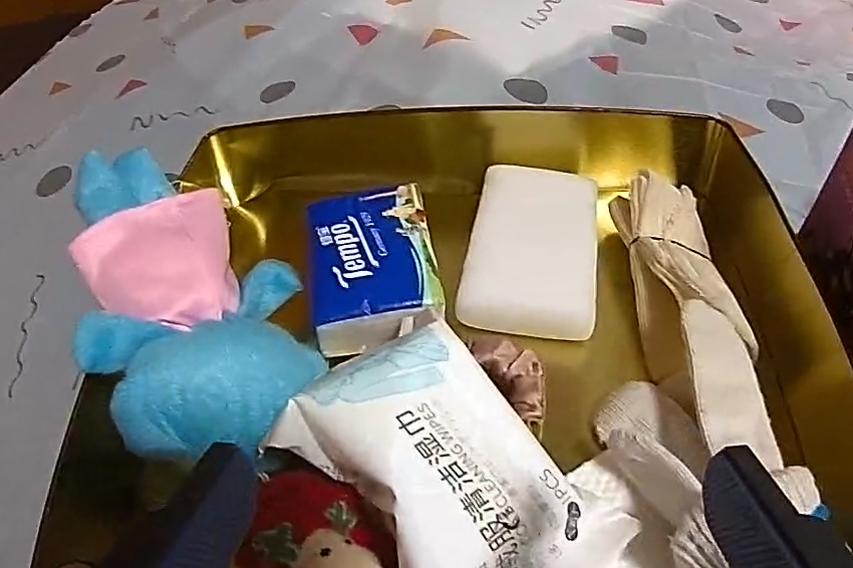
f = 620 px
Give the pixel coordinates of the gold tray. Don't guess: give None if it isn't shown.
(774, 217)

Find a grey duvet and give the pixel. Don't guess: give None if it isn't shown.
None

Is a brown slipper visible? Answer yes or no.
No.

Need depth of the blue plush toy from the camera. A rough figure will do. Reply in plain English. Don't guess: give None if it isn't shown.
The picture puts the blue plush toy at a depth of 0.19 meters.

Point to a Tempo tissue pack. Don't guess: give None if it isn't shown.
(367, 267)

How broad is the white sponge block? A rough figure will do. Reply in plain English. Don't guess: give None if it isn't shown.
Measured across, the white sponge block comes to 0.06 meters.

